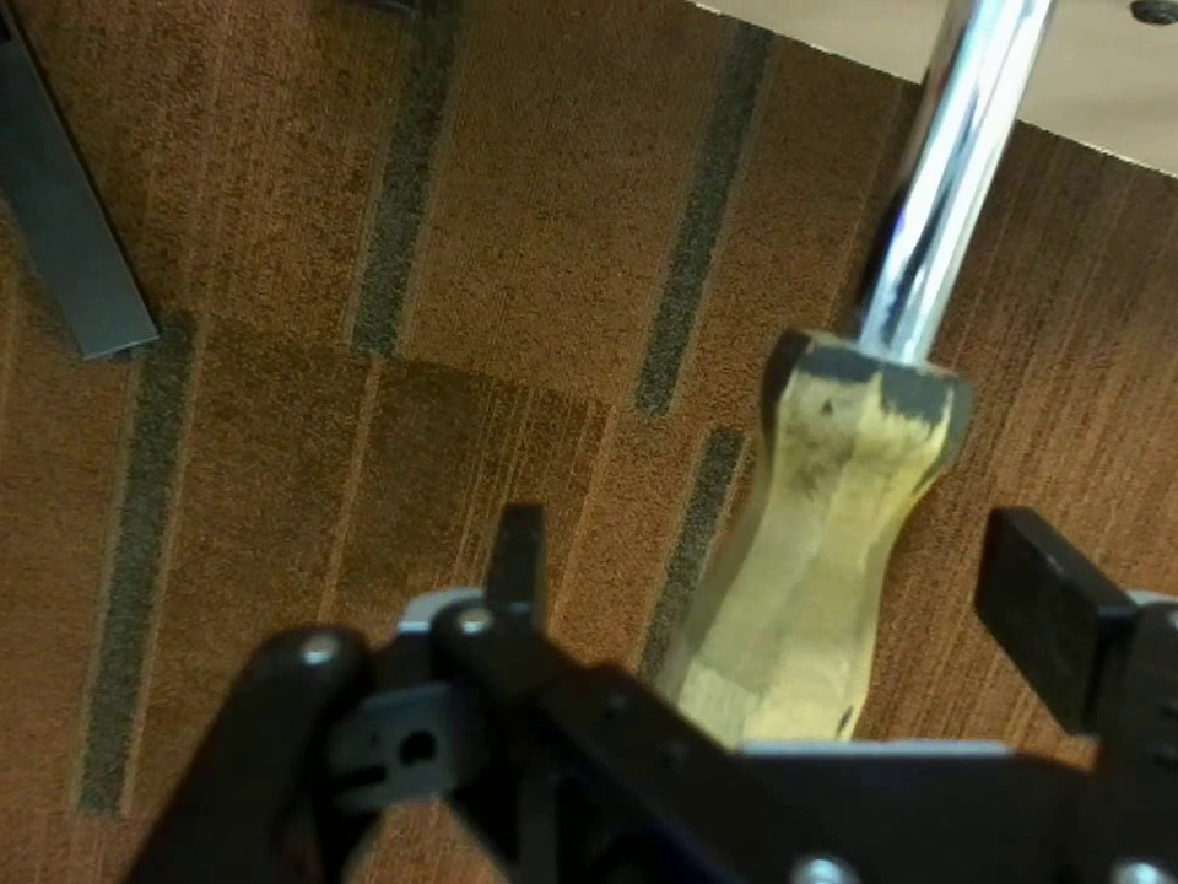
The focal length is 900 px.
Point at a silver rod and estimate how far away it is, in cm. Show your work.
Location: (965, 81)
Opposite edges: (905, 158), (988, 186)
Apparent size = sqrt((988 - 905)^2 + (186 - 158)^2) = 88 px
True size: about 1.4 cm
Depth = focal length * true size / apparent size = 900 * 1.4 / 88 = 14.3 cm
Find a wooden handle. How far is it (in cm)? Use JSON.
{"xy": [763, 673], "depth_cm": 15.7}
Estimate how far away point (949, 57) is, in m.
0.151
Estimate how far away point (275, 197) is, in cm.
89.9
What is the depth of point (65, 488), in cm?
93.5
